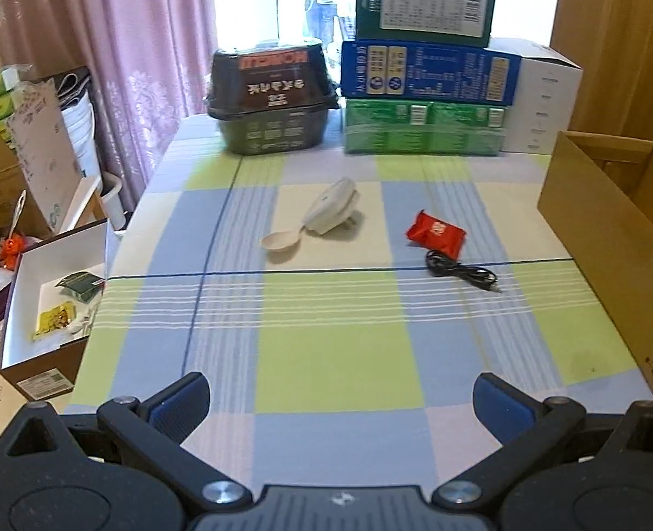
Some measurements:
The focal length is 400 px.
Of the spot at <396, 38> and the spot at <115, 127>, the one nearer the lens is the spot at <396, 38>.
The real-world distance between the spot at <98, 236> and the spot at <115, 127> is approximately 90.2 centimetres.
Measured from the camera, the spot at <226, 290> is 43.1 centimetres away.
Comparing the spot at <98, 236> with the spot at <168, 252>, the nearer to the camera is the spot at <168, 252>.
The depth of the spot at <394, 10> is 47.1 centimetres.
